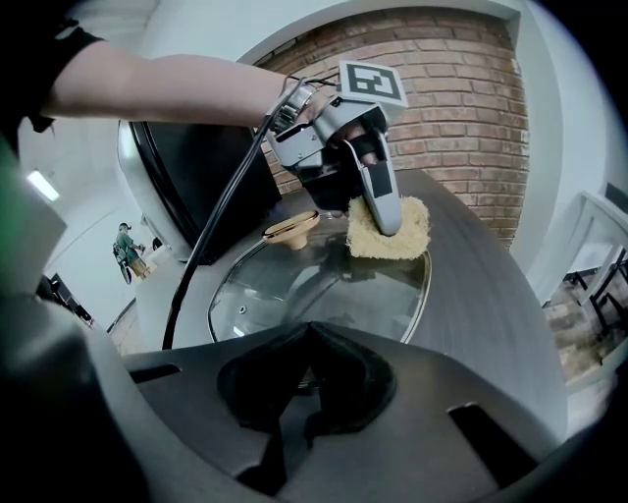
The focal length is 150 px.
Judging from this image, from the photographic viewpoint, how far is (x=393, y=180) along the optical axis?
0.394 feet

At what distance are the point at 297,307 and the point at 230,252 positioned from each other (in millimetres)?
288

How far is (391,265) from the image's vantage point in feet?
0.527

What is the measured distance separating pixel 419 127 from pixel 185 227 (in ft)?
2.693

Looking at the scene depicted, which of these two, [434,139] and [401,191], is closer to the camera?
[401,191]

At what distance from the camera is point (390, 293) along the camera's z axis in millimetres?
134

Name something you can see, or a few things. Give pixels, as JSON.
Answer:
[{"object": "brick wall", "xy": [443, 99]}, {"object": "bench", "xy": [491, 304]}, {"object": "glass pot lid", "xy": [295, 285]}, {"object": "black cable", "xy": [201, 242]}]

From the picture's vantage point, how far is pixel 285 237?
0.180m

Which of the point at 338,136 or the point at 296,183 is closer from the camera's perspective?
the point at 338,136

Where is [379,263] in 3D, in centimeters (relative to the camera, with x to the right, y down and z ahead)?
(8.1, 1.9, 17.0)

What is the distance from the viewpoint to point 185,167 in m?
0.266

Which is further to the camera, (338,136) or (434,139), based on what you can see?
(434,139)

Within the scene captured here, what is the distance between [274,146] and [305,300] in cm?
16.9

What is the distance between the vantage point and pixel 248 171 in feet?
1.437

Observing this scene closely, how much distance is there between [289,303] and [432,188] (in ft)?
1.371

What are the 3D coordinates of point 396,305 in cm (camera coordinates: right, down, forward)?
(7.8, 5.2, 12.2)

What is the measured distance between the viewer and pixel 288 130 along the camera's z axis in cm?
12.8

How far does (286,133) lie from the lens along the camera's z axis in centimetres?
12.9
